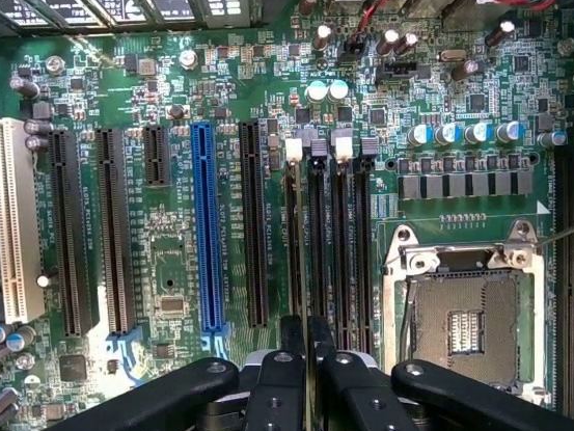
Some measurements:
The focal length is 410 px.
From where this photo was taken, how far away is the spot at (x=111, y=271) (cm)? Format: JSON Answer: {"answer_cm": 17.7}
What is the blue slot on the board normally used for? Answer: Plugging in an expansion card
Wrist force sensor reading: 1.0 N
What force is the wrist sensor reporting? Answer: 1.0 N
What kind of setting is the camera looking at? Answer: It is looking at the inside of a computer, with a green circuit board filling most of the view.
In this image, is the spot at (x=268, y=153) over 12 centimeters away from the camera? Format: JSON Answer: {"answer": true}
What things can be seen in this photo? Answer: Circuit board, expansion slots, memory slots, processor socket, capacitors, black gripper
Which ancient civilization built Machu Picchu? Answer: The Inca
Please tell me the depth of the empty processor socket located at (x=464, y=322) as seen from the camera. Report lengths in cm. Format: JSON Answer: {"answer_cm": 19.3}
